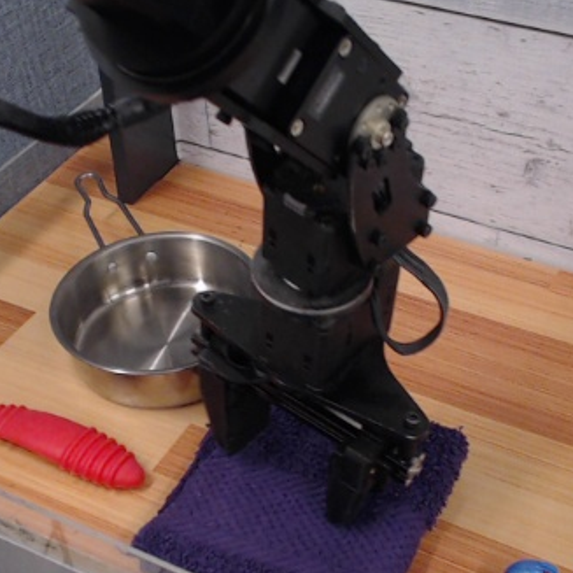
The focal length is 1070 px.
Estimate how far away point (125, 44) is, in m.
0.221
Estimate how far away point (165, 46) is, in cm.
21.7
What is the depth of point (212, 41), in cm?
21.5
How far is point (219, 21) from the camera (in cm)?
21.2
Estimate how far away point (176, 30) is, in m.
0.213
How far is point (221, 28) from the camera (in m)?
0.213
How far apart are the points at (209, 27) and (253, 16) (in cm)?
1.0
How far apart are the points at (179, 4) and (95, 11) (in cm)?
2.5
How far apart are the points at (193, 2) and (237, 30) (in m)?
0.011
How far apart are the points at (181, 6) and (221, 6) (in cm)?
1.0
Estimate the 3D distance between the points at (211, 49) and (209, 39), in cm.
0.3
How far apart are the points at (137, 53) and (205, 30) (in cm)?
1.6
